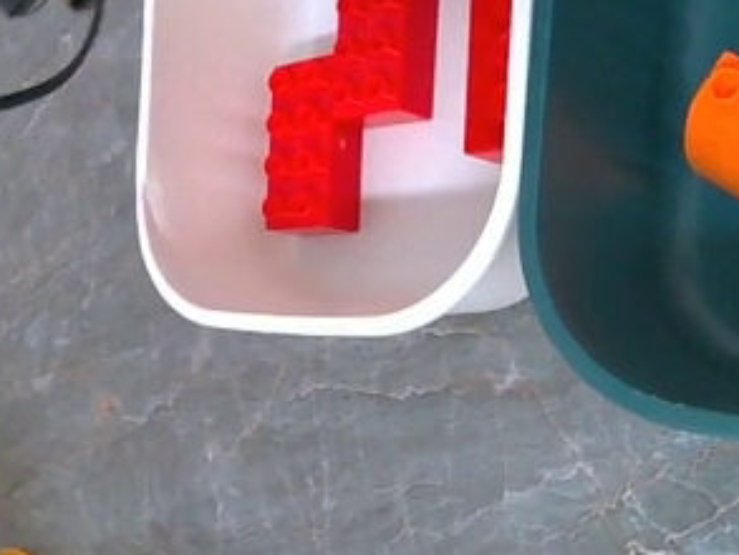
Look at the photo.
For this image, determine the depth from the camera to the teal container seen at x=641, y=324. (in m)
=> I'd say 0.264 meters.
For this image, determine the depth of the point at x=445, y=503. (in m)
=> I'd say 0.338 meters.
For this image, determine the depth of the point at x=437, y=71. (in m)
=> I'd say 0.351 meters.
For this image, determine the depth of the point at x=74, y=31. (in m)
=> I'd say 0.514 meters.
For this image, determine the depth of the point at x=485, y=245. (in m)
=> I'd say 0.258 meters.
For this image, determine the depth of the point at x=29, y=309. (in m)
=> I'd say 0.521 meters.
